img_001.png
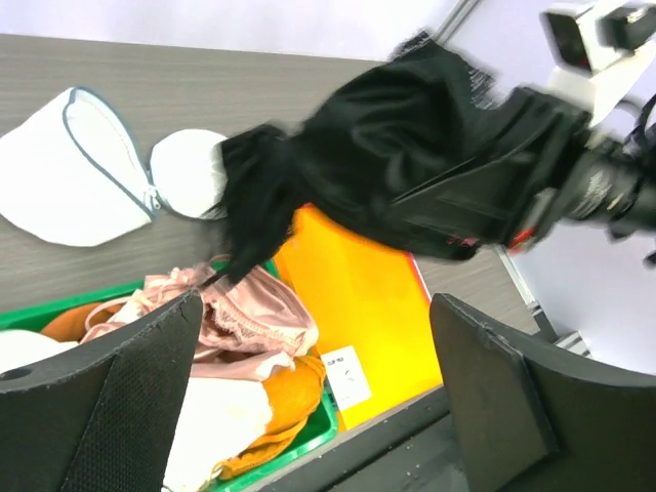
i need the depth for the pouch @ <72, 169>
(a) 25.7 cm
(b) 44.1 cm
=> (b) 44.1 cm
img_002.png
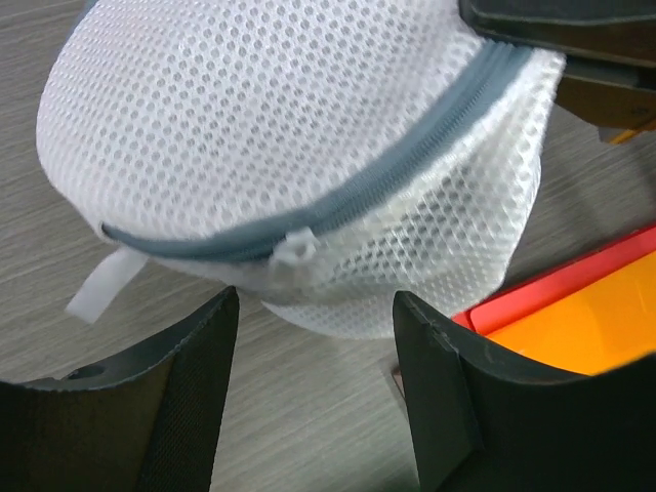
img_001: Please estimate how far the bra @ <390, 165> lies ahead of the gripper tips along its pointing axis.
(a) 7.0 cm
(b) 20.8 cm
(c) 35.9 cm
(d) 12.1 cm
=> (d) 12.1 cm
